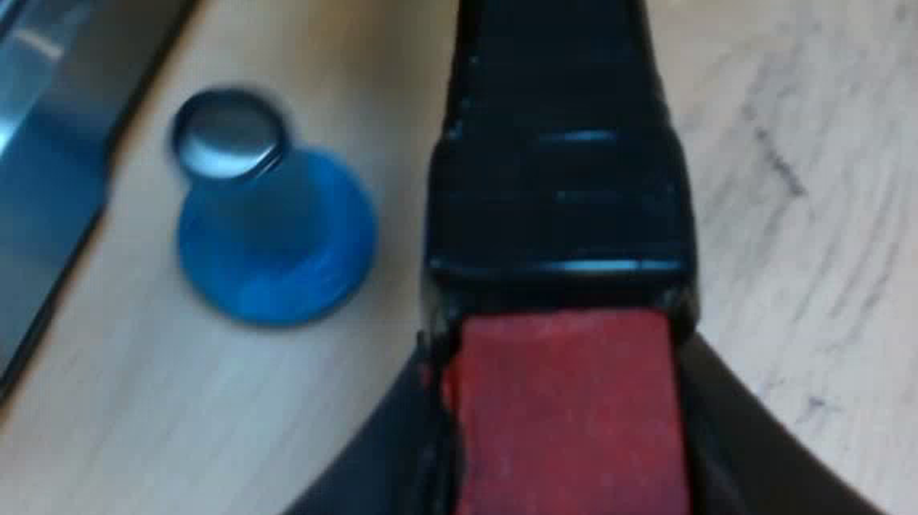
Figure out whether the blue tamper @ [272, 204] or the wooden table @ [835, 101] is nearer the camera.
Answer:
The blue tamper, by the look of it.
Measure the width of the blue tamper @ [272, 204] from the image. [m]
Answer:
0.048 m or so.
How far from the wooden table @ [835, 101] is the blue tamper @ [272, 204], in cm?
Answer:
17.2 cm
